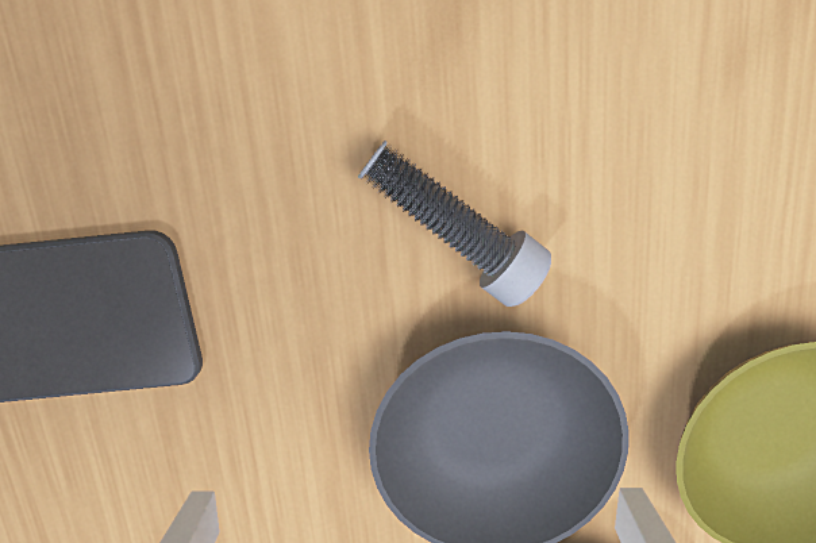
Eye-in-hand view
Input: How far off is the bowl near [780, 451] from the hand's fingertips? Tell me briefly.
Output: That's about 0.246 m.
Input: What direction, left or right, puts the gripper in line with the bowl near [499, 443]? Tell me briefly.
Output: Pretty sure it's right.
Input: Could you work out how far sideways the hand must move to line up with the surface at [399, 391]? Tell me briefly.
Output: I'd say 0.009 m to the left.
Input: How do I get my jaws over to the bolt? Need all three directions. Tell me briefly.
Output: 0.019 m to the right, 0.043 m up and 0.123 m forward.
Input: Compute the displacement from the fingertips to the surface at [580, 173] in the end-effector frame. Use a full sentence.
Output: The move is 0.073 m to the right, 0.063 m up and 0.144 m forward.
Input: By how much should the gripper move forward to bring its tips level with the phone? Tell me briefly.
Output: Approximately 0.137 m.
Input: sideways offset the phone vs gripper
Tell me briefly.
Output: It comes to 0.149 m to the left.
